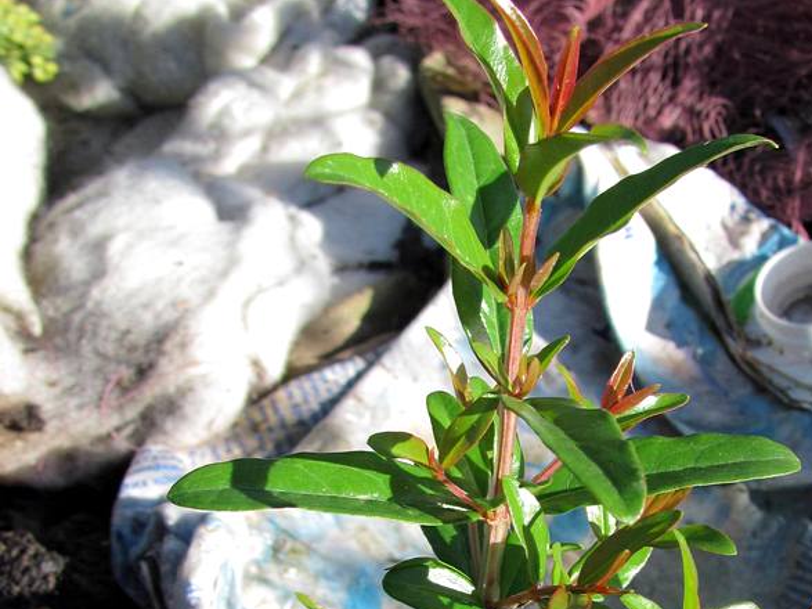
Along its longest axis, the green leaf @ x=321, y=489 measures 2.7 inches.
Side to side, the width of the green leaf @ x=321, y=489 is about 0.5 inches.
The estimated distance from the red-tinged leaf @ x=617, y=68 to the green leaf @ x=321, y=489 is 4.5 inches.
